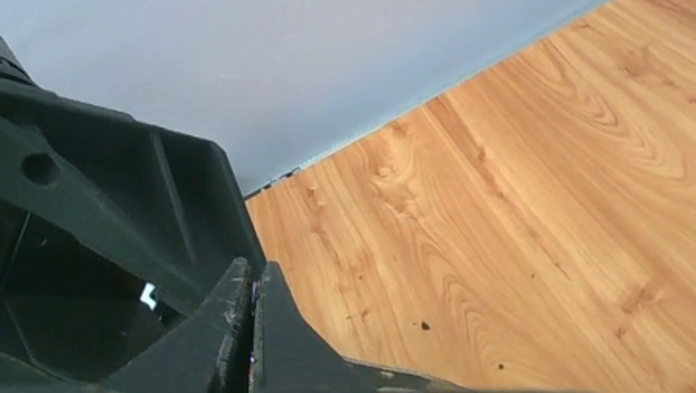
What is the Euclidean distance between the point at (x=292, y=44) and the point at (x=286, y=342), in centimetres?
Approximately 67.2 cm.

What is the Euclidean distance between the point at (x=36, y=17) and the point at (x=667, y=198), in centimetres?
Approximately 59.9 cm.

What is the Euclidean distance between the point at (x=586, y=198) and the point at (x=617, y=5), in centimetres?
Approximately 26.3 cm.

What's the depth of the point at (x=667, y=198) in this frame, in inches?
Approximately 22.6 in.

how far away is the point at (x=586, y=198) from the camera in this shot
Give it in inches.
Approximately 23.7 in.

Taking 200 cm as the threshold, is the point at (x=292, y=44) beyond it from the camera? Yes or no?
No.

